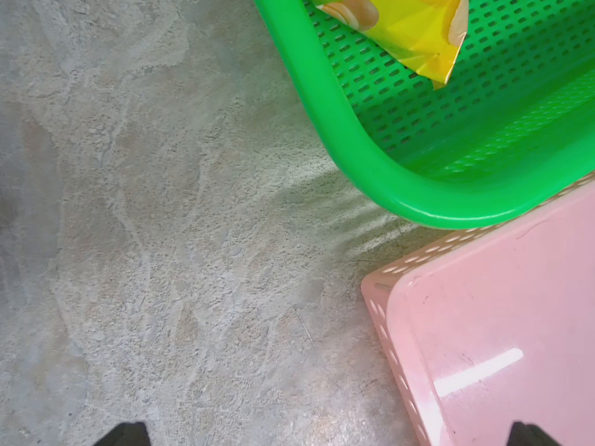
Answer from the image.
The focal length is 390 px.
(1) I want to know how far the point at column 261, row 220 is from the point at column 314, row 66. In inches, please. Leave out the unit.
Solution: 4
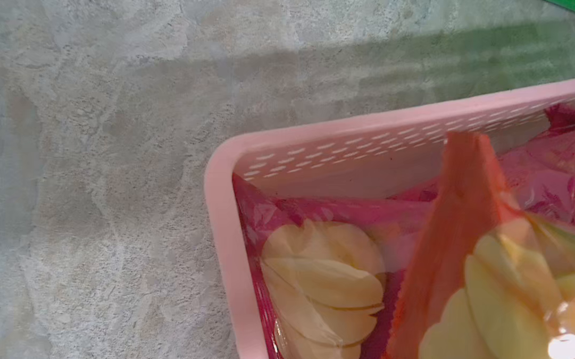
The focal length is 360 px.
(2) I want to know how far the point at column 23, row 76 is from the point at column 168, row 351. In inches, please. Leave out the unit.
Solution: 6
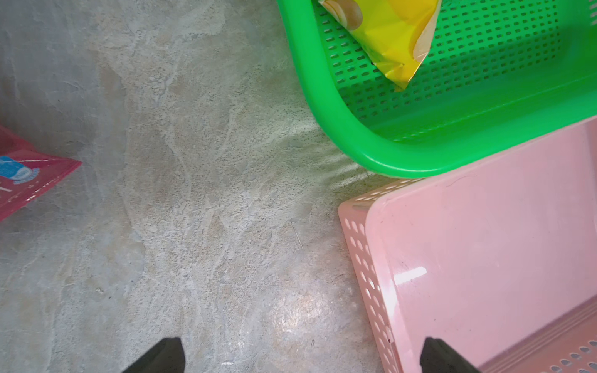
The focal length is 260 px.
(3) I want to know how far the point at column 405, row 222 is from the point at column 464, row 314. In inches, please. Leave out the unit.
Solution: 4
